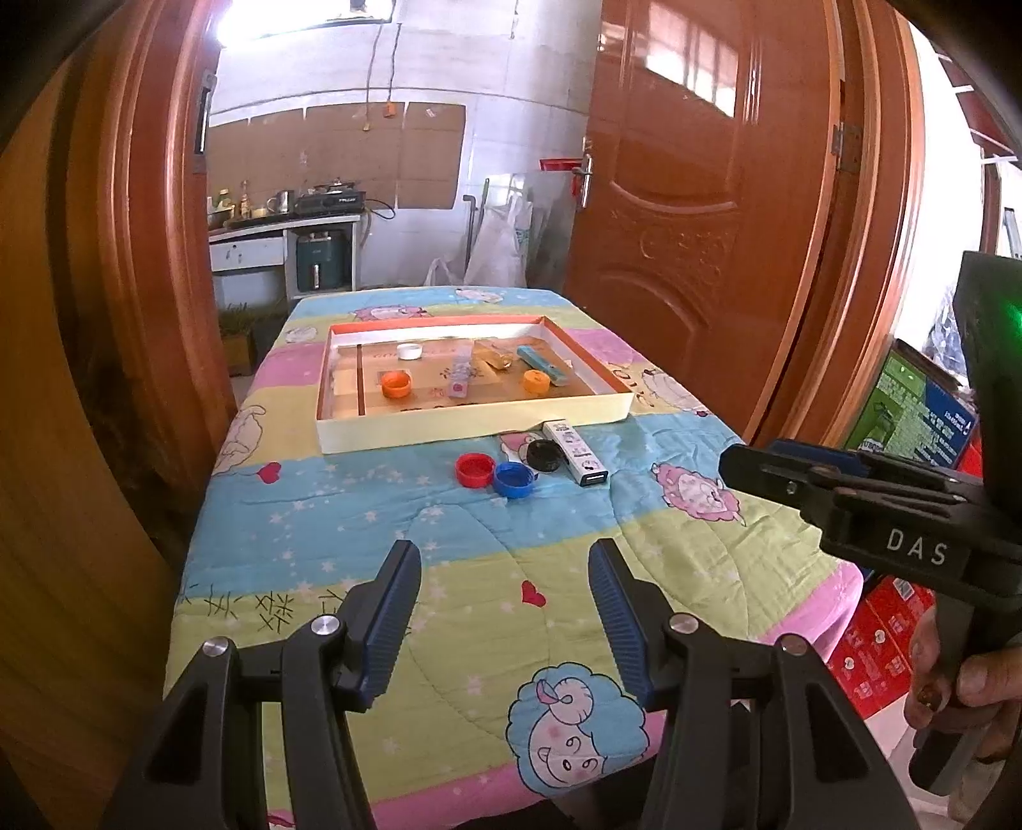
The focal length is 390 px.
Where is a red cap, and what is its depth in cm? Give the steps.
Position in the image: (473, 468)
Opposite edges: (455, 470), (494, 470)
Apparent size = 494 − 455 = 39 px
Physical size ≈ 3.0 cm
Distance from the camera = focal length × physical size ÷ apparent size = 390 × 3.0 ÷ 39 = 30.0 cm
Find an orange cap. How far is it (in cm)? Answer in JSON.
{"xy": [534, 382], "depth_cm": 41.0}
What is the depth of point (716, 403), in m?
0.72
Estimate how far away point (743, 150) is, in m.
0.48
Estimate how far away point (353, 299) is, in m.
0.65
